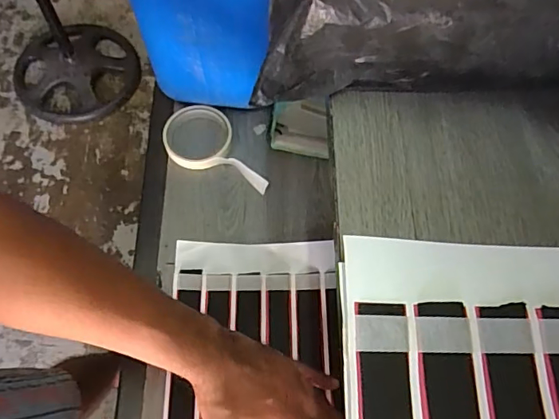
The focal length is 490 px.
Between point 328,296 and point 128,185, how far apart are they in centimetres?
111.1

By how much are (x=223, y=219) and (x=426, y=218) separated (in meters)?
0.35

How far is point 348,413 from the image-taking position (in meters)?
0.25

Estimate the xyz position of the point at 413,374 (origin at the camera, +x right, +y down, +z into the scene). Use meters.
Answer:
(0.070, 0.087, 0.256)

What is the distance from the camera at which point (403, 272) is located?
10.74 inches

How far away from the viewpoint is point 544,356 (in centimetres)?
26.3

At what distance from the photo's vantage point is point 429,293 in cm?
26.8

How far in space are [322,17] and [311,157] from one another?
0.37 meters

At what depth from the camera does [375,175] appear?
0.32 meters

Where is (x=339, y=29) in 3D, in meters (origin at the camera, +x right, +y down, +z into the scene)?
(0.035, -0.107, 0.290)

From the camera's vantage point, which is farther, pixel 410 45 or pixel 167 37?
pixel 167 37

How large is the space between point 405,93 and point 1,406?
22.19 inches

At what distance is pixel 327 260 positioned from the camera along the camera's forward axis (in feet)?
1.92

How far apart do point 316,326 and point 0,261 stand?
0.36 m

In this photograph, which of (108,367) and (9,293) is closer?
(9,293)

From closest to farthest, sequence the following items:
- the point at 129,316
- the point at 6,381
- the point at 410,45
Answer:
the point at 410,45
the point at 129,316
the point at 6,381

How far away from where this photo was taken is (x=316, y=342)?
570mm

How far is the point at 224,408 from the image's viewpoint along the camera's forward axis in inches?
16.96

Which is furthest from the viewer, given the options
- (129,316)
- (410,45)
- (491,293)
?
(129,316)

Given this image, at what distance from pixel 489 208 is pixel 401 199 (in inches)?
2.26

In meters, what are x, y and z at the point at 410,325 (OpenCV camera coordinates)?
(0.070, 0.062, 0.261)

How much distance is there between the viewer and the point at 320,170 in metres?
0.65
